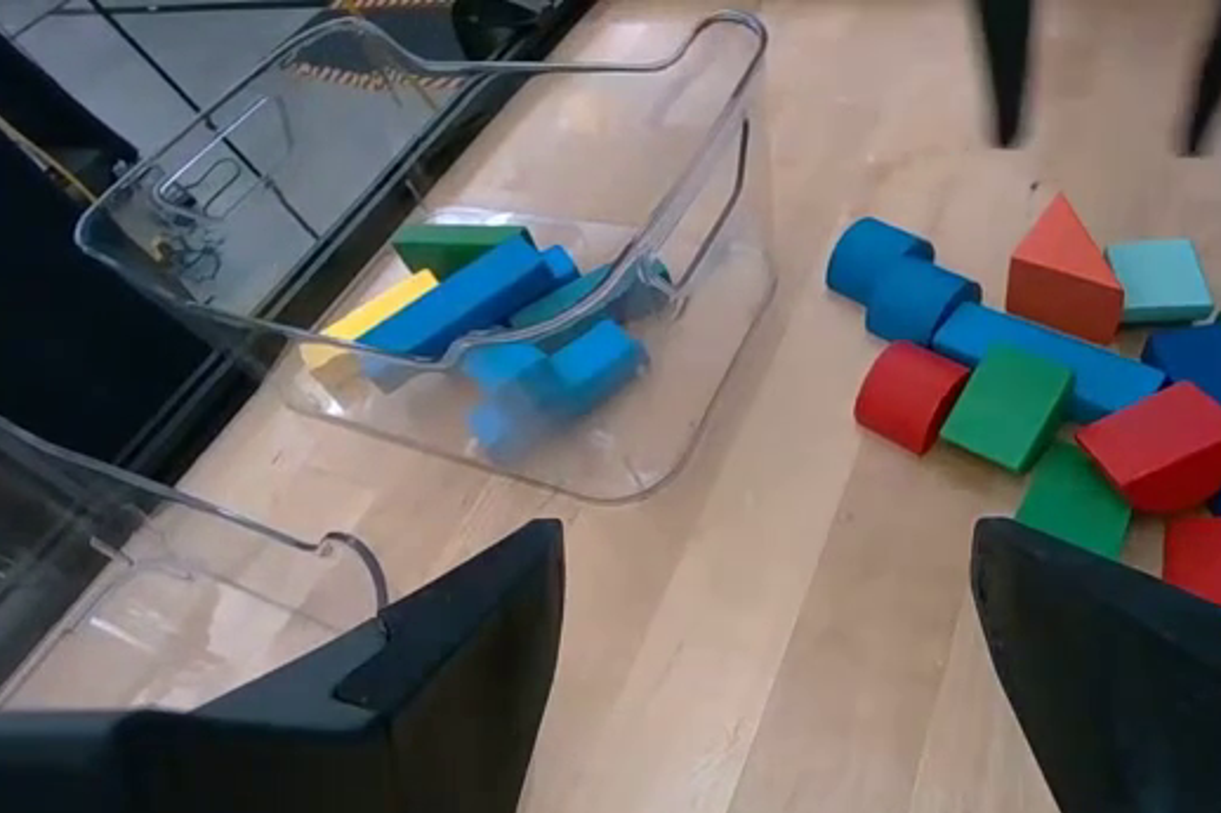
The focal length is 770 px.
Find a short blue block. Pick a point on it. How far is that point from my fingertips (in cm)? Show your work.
Where the fingertips would meet: pixel (763, 566), depth ~ 11.0 cm
Short blue block: pixel (878, 243), depth ~ 31.0 cm
Ahead = object depth - fingertip depth = 31.0 - 11.0 = 20.0 cm
Right of the fingertips ~ 6.5 cm
Down from the fingertips ~ -9.6 cm
Distance = sqrt(ahead**2 + right**2 + down**2) = sqrt(20.0**2 + 6.5**2 + (-9.6)**2) = 23.1 cm
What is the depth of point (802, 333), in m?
0.32
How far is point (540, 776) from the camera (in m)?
0.23
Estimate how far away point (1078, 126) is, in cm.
35.7
